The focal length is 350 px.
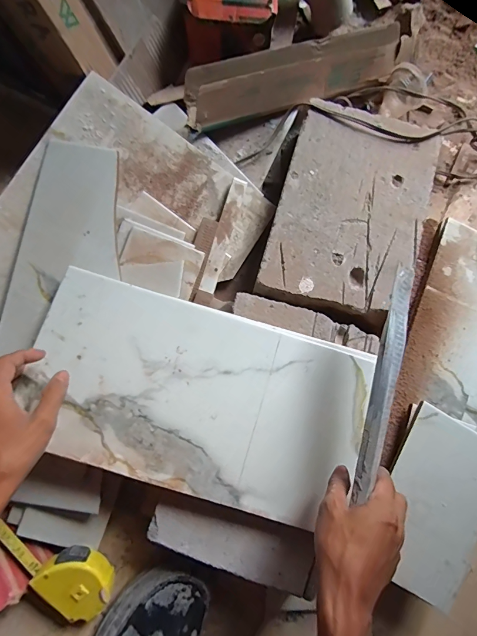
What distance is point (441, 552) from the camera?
1.348ft

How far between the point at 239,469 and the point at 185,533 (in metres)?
0.096

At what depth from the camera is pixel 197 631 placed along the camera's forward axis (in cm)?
39.7

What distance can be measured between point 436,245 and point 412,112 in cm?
24.8

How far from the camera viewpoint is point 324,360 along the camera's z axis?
0.411m

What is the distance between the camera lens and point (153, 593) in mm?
405

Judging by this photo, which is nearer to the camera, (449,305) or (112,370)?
(112,370)

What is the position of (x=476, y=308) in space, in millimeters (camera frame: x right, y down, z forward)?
(332, -13, 494)

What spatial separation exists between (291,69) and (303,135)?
3.91 inches

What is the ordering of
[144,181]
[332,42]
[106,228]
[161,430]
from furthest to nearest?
[332,42], [144,181], [106,228], [161,430]

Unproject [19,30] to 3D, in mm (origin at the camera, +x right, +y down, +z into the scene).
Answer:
(-281, -369, 455)

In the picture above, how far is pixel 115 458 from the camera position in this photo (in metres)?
0.375

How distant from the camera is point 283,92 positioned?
0.526 meters

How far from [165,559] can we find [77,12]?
67.1cm

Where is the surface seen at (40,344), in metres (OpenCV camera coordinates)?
(-0.217, 0.029, 0.388)

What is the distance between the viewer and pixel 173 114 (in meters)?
0.519

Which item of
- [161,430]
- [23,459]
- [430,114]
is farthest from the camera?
[430,114]

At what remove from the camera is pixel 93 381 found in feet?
1.268

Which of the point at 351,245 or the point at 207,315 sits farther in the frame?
the point at 351,245

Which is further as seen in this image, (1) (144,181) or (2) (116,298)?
(1) (144,181)

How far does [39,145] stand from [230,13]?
12.19 inches

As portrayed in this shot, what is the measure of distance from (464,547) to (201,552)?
0.306 metres

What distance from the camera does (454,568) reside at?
16.00 inches
